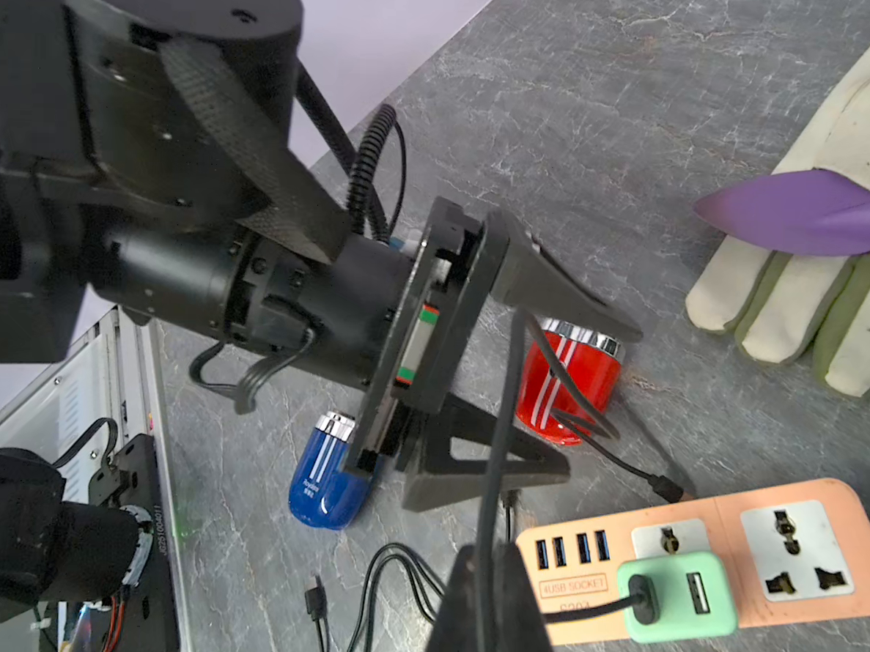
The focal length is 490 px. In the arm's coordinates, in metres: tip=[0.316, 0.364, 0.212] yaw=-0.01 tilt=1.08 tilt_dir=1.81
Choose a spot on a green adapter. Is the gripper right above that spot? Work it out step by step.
Green adapter: pixel (694, 609)
Where the gripper would land: (643, 611)
Error right in the image ≈ 0.029 m
Error up in the image ≈ -0.002 m
Image right, in the arm's axes = (cos(yaw), sin(yaw)) = (cos(-0.01), sin(-0.01)) = (1.000, -0.010)
Image up, in the arm's axes = (-sin(yaw), cos(yaw)) = (0.010, 1.000)
Move = error right · image right + error up · image up = 0.029 · (1.000, -0.010) + (-0.002) · (0.010, 1.000) = (0.029, -0.002) m
New position = tip + move = (0.316, 0.364) + (0.029, -0.002) = (0.345, 0.362) m
Distance to move = √(0.029² + (-0.002)²) = 0.029 m
Lined up (within 0.02 m)? 0.029 ≥ 0.02, so no
